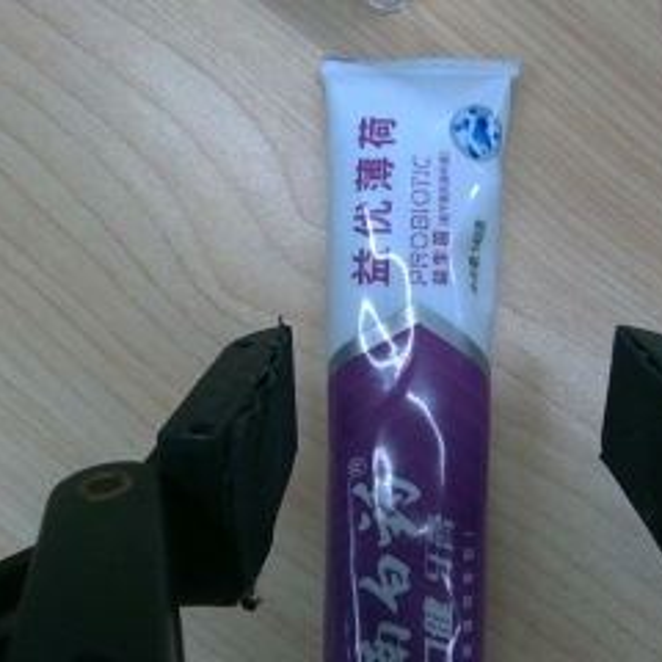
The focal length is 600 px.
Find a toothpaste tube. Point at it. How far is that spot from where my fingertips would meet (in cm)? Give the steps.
Where the fingertips would meet: at (449, 365), depth ≈ 11.2 cm
Toothpaste tube: at (417, 108), depth ≈ 13.2 cm
Ahead = object depth - fingertip depth = 13.2 - 11.2 = 2.0 cm
Right of the fingertips ≈ -0.5 cm
Down from the fingertips ≈ -5.5 cm
Total distance = √(ahead² + right² + down²) = √(2.0² + (-0.5)² + (-5.5)²) = 5.9 cm
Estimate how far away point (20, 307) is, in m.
0.141
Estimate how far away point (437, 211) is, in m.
0.126
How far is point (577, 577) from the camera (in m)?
0.135
